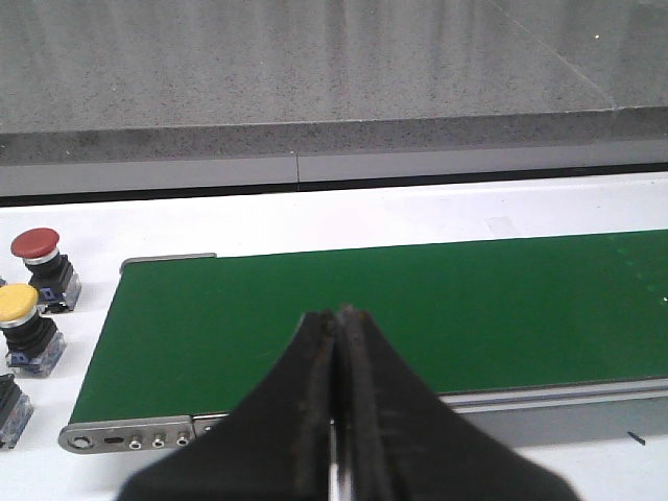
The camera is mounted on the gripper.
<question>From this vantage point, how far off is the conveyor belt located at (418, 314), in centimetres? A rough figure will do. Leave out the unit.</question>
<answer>38</answer>
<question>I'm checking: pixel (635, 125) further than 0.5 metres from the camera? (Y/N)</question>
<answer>Y</answer>
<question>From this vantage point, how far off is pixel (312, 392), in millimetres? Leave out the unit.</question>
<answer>80</answer>
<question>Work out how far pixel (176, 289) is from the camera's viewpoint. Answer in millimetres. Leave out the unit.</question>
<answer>410</answer>
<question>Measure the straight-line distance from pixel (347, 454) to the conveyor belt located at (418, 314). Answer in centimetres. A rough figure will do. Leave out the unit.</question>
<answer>30</answer>
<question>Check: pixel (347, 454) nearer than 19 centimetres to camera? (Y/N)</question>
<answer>Y</answer>
